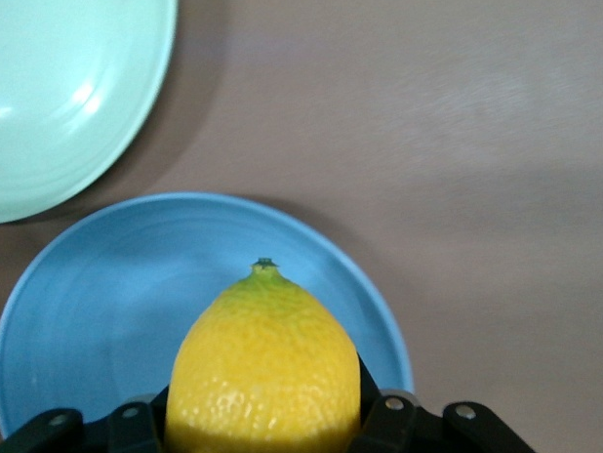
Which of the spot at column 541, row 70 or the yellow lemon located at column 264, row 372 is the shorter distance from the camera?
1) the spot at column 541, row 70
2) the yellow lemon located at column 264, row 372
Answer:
2
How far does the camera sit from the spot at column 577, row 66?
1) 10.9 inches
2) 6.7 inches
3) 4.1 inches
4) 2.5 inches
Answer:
2
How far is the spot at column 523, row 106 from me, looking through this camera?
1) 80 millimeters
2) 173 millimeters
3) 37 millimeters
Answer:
2
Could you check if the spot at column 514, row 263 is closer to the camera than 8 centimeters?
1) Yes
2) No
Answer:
2
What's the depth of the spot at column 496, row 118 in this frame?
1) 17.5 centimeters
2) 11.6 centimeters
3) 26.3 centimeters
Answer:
1
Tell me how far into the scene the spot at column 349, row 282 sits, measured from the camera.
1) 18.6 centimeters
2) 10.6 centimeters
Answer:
1
